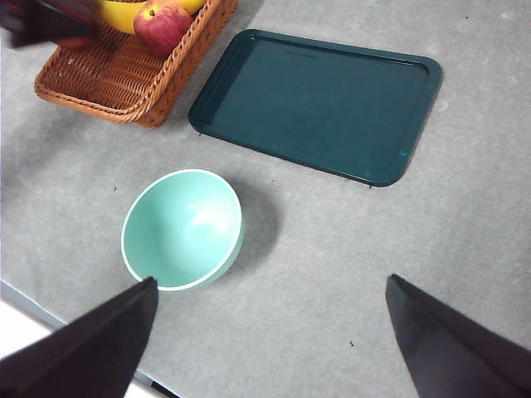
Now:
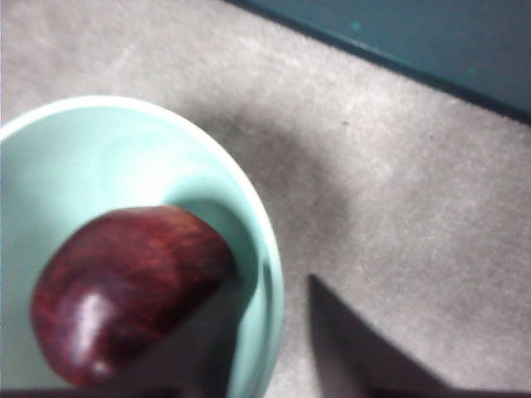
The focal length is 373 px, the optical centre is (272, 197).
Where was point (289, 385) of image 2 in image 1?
[253, 278]
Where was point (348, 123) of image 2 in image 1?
[274, 180]
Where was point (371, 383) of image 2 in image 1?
on the gripper
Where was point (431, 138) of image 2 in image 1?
[304, 182]
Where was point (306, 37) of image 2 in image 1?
[258, 152]
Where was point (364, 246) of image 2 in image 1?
[281, 223]
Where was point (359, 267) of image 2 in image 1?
[279, 231]
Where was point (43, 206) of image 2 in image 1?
[160, 213]
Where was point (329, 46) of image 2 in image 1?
[266, 154]
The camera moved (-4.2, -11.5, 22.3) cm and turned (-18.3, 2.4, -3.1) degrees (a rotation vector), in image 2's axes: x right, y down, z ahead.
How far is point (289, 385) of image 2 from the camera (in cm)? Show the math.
Match in image 1: (253, 278)
Lens distortion: small
Without the rotation = (253, 278) rotated by (18.3, -2.4, 3.1) degrees = (237, 156)
Disparity in y = 156 - 385 = -229 px
Pixels from centre = 156 - 197 = -41 px
Depth = (focal length * move down - pixels from centre * move ahead) / disparity = (373 * (-11.5) - (-41) * 22.3) / (-229) = (-4289.5 - (-914.3)) / (-229) = -3375.2 / (-229) = 14.7 cm
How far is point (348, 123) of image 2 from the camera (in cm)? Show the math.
Match in image 1: (274, 180)
Lens distortion: small
Without the rotation = (274, 180) rotated by (18.3, -2.4, 3.1) degrees = (262, 54)
Disparity in x = 262 - 348 = -86 px
Pixels from centre = 262 - 272 = -10 px
Depth = (focal length * move right - pixels from centre * move ahead) / disparity = (373 * (-4.2) - (-10) * 22.3) / (-86) = (-1566.6 - (-223)) / (-86) = -1343.6 / (-86) = 15.6 cm
